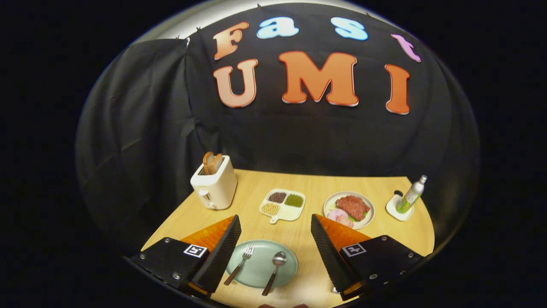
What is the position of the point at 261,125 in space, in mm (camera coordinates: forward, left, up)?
(744, 85, 213)

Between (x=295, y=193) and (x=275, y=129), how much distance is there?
388mm

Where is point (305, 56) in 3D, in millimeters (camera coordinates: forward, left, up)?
(456, -129, 538)

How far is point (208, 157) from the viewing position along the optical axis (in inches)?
20.35

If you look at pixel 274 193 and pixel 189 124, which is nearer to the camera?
pixel 274 193

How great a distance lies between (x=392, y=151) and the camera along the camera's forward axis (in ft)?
1.867

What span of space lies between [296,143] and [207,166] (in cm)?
46.4

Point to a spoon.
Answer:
[279, 258]

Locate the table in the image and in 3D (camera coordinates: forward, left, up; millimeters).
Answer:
(299, 240), at (377, -72, -298)

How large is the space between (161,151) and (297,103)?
0.951 meters

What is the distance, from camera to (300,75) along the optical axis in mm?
529

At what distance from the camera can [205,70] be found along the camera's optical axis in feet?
2.040

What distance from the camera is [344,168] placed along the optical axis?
0.725 meters

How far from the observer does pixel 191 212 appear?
487 mm

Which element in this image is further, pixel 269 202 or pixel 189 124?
pixel 189 124

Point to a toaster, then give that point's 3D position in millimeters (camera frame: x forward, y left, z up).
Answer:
[213,184], at (446, 222, -98)

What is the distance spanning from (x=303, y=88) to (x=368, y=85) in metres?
0.315

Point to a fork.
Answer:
(240, 264)

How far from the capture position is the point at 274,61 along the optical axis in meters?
0.518

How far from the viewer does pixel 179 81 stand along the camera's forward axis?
2.060 feet
